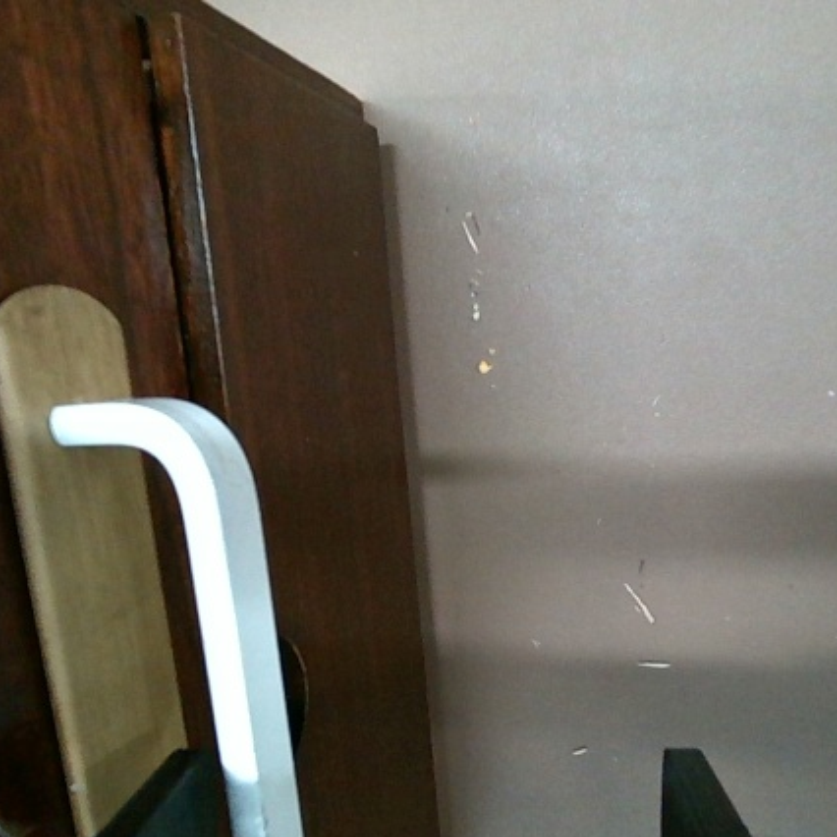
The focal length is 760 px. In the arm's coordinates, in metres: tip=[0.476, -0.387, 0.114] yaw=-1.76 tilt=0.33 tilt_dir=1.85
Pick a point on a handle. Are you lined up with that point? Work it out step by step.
Handle: pixel (236, 651)
Where the gripper would land: (555, 573)
Error right in the image ~ -0.026 m
Error up in the image ~ 0.039 m (measured parallel to the ground, though from here the point appears below the landing spot)
Image right, in the arm's axes = (cos(yaw), sin(yaw)) = (cos(-1.76), sin(-1.76)) = (-0.188, -0.982)
Image up, in the arm's axes = (-sin(yaw), cos(yaw)) = (0.982, -0.188)
Move = error right * image right + error up * image up = -0.026 * (-0.188, -0.982) + 0.039 * (0.982, -0.188) = (0.043, 0.018) m
Goal = tip + move = (0.476, -0.387) + (0.043, 0.018) = (0.519, -0.369) m
Length of the move = sqrt(0.043**2 + 0.018**2) = 0.047 m
Lined up (within 0.02 m)? 0.047 >= 0.02, so no
